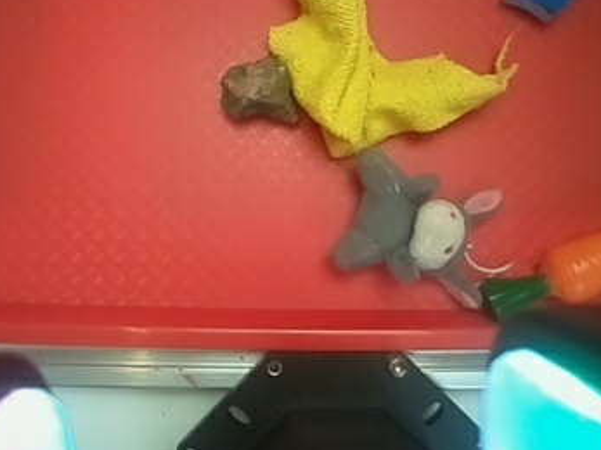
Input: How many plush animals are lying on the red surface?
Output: There is one plush animal on the red surface.
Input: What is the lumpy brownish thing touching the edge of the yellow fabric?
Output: It looks like a small rock.
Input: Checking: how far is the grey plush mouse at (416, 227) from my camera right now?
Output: I'd say 26.6 cm.
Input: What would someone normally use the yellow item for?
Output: It looks like a cleaning cloth, normally used for wiping or drying surfaces.
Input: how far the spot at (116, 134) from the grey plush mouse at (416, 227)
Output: Around 16.4 cm, point to point.
